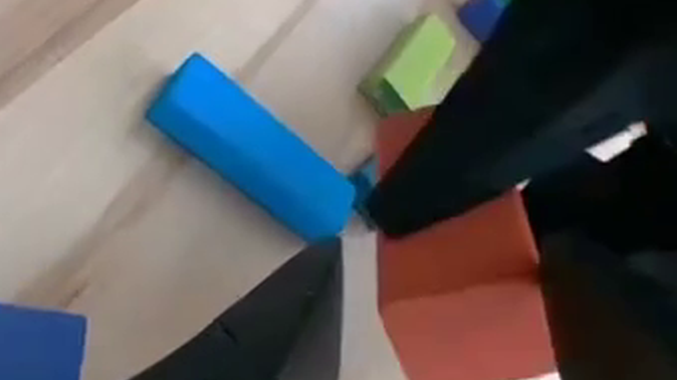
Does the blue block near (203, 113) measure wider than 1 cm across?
Yes.
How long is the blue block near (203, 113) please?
7.7 cm.
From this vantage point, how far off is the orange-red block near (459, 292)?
11.4 cm.
